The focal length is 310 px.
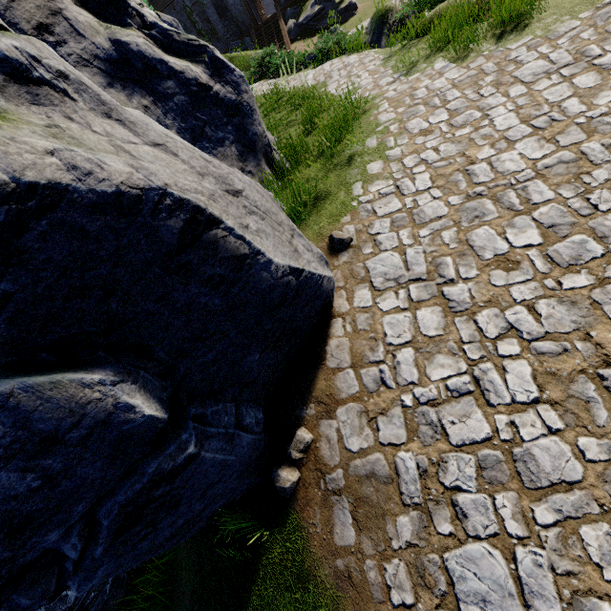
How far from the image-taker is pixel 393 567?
8.02ft

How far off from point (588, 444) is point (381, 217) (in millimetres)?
3070

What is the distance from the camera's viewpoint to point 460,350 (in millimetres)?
2902

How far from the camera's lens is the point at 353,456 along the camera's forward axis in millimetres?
2871

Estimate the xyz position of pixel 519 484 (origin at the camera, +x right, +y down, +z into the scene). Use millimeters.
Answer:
(1624, 1356, 2314)

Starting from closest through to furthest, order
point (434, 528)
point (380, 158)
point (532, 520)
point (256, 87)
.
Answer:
point (532, 520) → point (434, 528) → point (380, 158) → point (256, 87)

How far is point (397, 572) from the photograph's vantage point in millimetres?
2422

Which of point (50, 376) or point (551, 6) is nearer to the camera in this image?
point (50, 376)

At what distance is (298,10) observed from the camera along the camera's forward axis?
2917 centimetres

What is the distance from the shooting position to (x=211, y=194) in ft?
6.42

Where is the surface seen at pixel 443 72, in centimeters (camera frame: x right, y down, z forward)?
(256, -433, 567)

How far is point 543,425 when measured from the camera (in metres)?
2.41

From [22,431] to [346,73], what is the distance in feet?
35.6

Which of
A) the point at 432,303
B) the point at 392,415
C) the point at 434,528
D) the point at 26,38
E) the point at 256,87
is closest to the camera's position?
the point at 26,38

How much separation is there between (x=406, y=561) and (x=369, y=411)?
3.78 feet

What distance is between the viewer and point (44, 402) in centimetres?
150

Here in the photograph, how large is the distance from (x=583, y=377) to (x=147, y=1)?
49.7m

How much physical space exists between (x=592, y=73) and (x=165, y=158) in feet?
18.0

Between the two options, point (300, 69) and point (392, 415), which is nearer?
point (392, 415)

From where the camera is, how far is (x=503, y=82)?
15.2 ft

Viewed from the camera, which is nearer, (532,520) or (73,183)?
(73,183)

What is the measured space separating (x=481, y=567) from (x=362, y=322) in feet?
7.17

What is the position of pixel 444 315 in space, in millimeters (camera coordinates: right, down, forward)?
(1418, 102, 3119)
